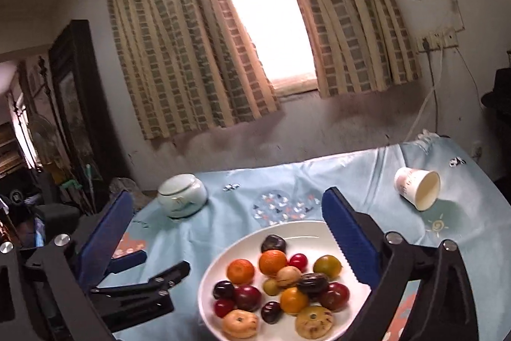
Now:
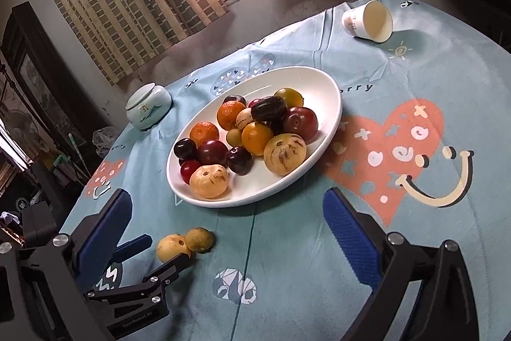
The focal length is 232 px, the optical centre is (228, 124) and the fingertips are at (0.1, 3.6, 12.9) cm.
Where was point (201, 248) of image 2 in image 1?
out of view
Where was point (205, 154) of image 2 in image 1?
[241, 299]
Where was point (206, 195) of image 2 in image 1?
[234, 336]
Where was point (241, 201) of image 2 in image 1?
out of view
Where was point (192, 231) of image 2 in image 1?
out of view
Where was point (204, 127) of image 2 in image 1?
[243, 266]
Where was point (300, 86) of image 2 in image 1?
[341, 252]
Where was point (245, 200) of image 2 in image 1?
out of view
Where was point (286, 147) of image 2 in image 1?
[317, 322]
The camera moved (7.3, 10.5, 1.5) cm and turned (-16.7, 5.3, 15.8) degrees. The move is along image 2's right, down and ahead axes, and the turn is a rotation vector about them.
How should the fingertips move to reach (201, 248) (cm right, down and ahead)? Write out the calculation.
Same point in image 1: out of view, so can't triangulate
Depth by eye ≈ 21.0 cm
Right of the camera ≈ -2.7 cm
Down from the camera ≈ 12.5 cm
Offset = (right, down, depth) − fingertips = (-2.7, 12.5, 21.0) − (0.1, 3.6, 12.9) = (-2.8, 8.9, 8.1) cm
Between the fingers? no
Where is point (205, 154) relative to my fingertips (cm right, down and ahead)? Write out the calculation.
Same point in image 1: (241, 299)
Lens distortion: too large to triangulate
Depth by eye ≈ 28.6 cm
Right of the camera = (x − centre x) × depth ÷ focal length = (205 − 228) × 28.6 ÷ 232 = -2.8 cm
Down from the camera = (y − centre y) × depth ÷ focal length = (154 − 124) × 28.6 ÷ 232 = 3.7 cm
Offset = (right, down, depth) − fingertips = (-2.8, 3.7, 28.6) − (0.1, 3.6, 12.9) = (-2.9, 0.1, 15.7) cm
Between the fingers? no
